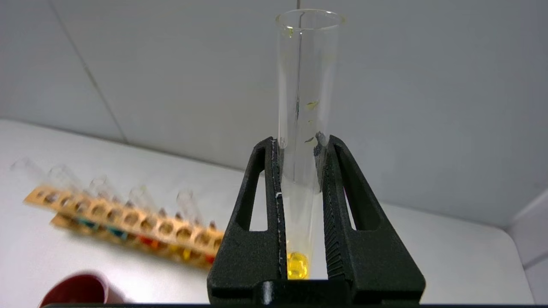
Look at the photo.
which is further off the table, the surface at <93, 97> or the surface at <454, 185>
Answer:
surface at <93, 97>
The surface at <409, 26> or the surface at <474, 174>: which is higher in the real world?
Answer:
surface at <409, 26>
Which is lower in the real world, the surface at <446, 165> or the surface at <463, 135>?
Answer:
surface at <446, 165>
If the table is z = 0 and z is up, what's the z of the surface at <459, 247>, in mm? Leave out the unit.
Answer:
0
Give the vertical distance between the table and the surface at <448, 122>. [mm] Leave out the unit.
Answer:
209
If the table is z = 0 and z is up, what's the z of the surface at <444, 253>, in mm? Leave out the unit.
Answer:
0
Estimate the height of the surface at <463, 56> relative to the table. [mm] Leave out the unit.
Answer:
303
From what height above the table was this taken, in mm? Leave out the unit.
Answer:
456
